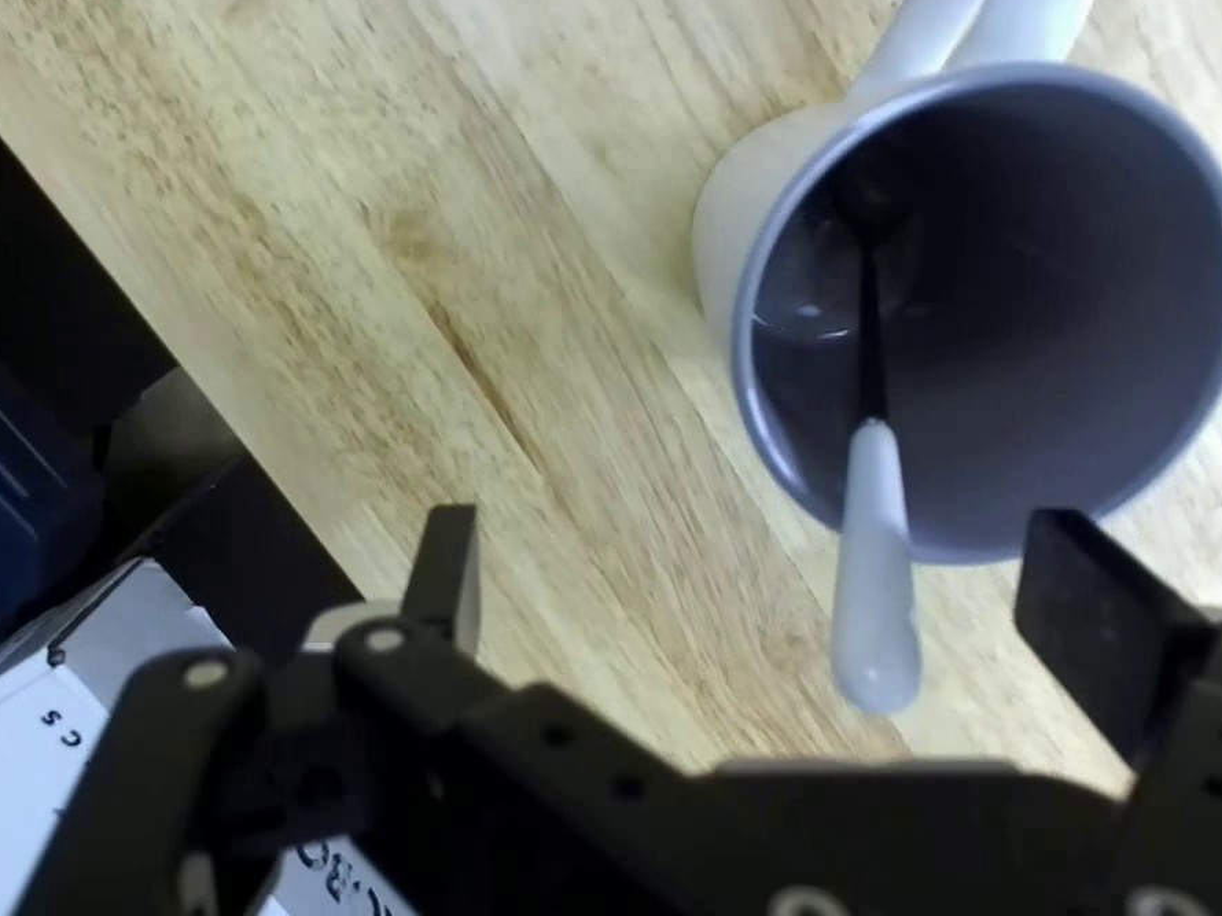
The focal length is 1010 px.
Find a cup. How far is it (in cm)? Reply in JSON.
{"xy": [1064, 245], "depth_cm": 20.9}
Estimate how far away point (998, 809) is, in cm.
9.1
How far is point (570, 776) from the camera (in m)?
0.086
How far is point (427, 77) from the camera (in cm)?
27.4
